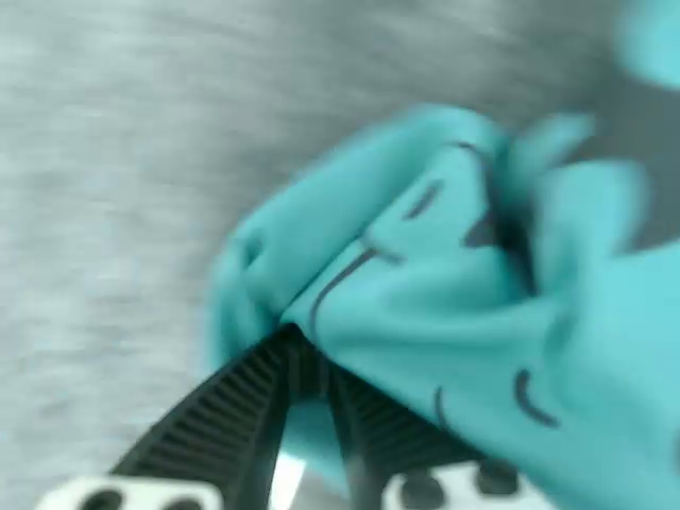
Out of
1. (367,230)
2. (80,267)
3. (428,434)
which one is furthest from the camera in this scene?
(80,267)

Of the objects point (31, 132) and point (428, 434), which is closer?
point (428, 434)

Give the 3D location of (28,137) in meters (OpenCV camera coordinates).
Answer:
(-0.087, -0.033, 0.135)

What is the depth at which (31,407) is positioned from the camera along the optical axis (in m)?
0.146

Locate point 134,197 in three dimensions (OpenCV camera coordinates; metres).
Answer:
(-0.057, -0.017, 0.134)

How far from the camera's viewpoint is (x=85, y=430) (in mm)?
145

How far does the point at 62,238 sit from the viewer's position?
0.138m

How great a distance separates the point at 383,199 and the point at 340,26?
0.046m

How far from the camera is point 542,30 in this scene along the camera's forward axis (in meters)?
0.117

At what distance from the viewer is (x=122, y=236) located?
136 millimetres

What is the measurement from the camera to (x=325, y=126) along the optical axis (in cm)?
12.6

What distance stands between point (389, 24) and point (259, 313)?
80 millimetres

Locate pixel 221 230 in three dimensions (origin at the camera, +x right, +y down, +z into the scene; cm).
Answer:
(-3.2, -0.7, 13.3)

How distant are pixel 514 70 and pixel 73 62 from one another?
0.381 ft

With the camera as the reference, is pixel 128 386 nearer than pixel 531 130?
No

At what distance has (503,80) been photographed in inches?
4.69

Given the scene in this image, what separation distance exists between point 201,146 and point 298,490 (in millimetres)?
101

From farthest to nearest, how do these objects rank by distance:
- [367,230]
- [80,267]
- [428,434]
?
[80,267] → [367,230] → [428,434]

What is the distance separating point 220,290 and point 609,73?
10.8 cm

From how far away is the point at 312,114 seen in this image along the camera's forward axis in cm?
12.5

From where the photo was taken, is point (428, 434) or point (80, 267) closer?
point (428, 434)

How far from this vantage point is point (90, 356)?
0.466ft

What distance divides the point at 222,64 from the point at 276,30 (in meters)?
0.017
